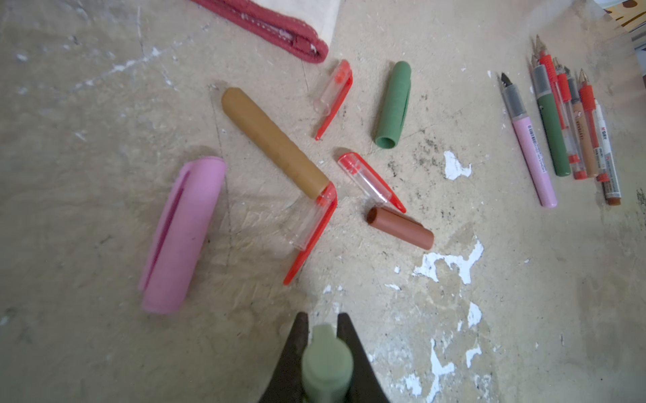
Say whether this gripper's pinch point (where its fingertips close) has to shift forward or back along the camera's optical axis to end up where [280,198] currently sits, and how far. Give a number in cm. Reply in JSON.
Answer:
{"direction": "forward", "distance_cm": 1.8}

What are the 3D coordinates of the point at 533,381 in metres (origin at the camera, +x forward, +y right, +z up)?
(0.167, 0.157, -0.126)

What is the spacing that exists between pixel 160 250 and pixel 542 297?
0.889ft

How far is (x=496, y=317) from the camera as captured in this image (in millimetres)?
162

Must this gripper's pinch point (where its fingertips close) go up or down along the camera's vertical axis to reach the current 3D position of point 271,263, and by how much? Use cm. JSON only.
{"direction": "up", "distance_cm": 2.2}

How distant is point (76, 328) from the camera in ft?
0.256

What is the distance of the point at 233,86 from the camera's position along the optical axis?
11.3 cm

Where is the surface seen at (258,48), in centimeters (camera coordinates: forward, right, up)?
(12.1, -3.4, 7.6)

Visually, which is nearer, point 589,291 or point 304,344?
point 304,344

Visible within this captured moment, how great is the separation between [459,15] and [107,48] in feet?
0.856

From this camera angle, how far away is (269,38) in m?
0.122

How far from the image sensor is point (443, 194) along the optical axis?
160mm

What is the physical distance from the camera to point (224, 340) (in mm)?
95

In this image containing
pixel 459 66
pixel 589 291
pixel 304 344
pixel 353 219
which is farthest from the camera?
pixel 589 291

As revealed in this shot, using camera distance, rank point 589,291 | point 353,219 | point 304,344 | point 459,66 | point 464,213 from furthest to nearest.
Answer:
point 589,291 > point 459,66 > point 464,213 > point 353,219 > point 304,344

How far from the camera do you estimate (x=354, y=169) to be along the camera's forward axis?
12.6 cm

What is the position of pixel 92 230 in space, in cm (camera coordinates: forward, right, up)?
(8.4, -8.5, -1.1)

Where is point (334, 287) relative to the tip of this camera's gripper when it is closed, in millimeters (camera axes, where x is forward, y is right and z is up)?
(22, 7, 7)

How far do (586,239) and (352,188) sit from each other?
0.279 m

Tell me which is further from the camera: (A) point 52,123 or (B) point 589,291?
(B) point 589,291

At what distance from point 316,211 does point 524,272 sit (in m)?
0.187

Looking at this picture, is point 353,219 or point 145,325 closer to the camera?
point 145,325

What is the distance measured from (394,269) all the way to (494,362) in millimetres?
102

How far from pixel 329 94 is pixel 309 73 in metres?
0.018

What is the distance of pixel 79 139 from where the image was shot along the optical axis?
86mm

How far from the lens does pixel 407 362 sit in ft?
0.418

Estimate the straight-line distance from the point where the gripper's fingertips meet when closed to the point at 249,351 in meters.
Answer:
0.033
